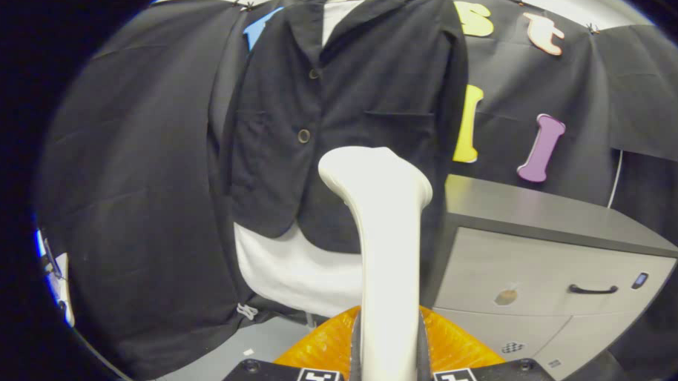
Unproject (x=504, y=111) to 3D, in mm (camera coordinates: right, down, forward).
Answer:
(455, -284, 534)

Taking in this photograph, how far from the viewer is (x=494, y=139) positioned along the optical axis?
0.571m

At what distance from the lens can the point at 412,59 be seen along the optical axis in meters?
0.270

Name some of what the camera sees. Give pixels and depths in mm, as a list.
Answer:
- black hanging jacket (357, 106): 294 mm
- white plastic garment steamer (383, 239): 123 mm

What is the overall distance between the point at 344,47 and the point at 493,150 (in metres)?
0.543

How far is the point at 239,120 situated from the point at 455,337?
1.296ft

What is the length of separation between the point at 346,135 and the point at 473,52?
59.7 centimetres

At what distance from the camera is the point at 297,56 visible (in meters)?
0.298

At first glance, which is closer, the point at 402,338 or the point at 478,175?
the point at 402,338

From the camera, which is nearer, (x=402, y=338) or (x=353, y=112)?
(x=402, y=338)

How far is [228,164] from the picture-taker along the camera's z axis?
36.4 centimetres

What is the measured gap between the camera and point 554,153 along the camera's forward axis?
49.4 centimetres

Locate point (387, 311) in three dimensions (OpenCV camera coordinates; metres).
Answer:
(0.020, 0.066, 0.098)

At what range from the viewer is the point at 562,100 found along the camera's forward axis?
435mm

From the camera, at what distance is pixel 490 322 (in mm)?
204

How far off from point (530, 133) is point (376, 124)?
556 millimetres

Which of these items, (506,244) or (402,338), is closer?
(402,338)

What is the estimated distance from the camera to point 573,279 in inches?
6.03
